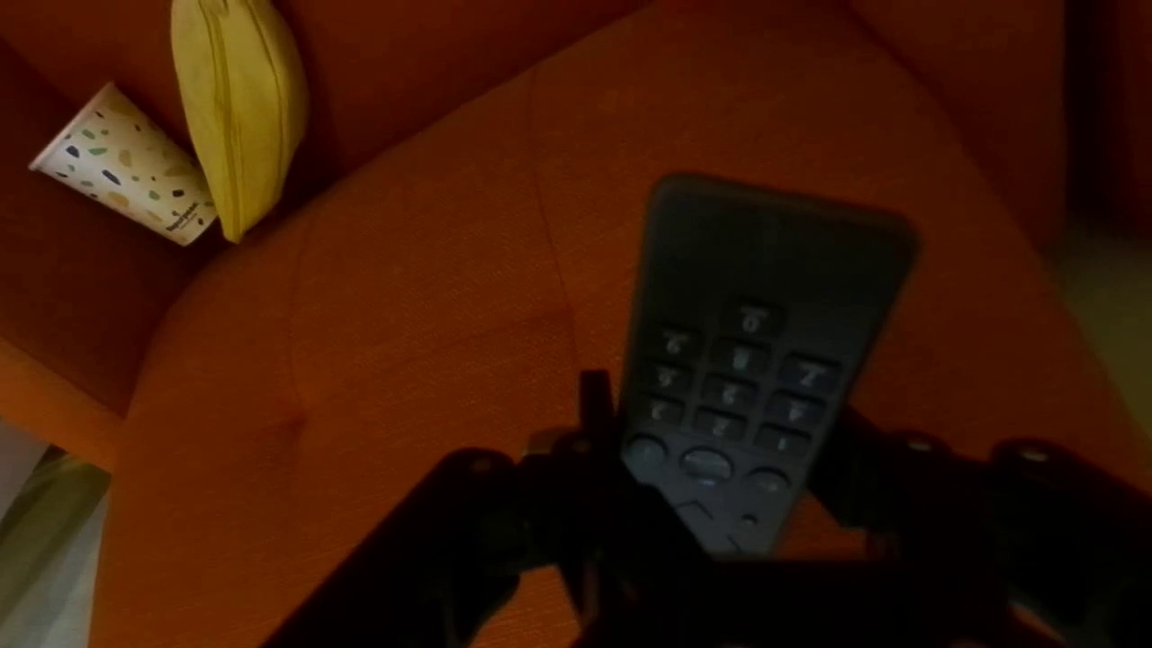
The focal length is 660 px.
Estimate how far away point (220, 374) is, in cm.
44.8
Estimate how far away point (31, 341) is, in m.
0.479
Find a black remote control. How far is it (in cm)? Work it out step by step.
Pixel: (774, 268)
Opposite edges: (628, 350), (848, 393)
Apparent size = √((848 - 628)² + (393 - 350)²) = 224 px
Real size ≈ 4.3 cm
Distance = focal length × real size / apparent size = 660 × 4.3 / 224 = 12.7 cm
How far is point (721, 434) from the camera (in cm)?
13.8
